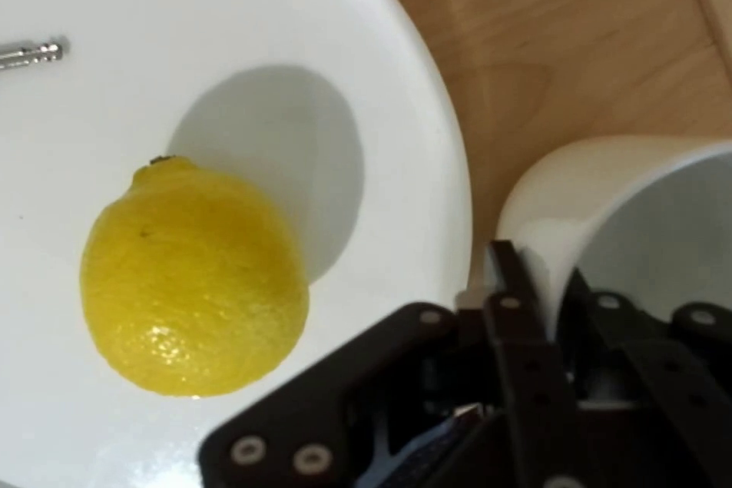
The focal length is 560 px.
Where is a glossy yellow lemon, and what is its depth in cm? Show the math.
Position in the image: (193, 285)
Edges: (87, 243), (303, 326)
Span in the image = sqrt((303 - 87)^2 + (326 - 243)^2) = 231 px
True span: about 6.5 cm
Distance from the camera = focal length * true span / span in the image = 560 * 6.5 / 231 = 15.8 cm
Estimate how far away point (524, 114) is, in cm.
20.4
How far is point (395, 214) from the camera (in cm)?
21.3
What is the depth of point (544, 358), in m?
0.099
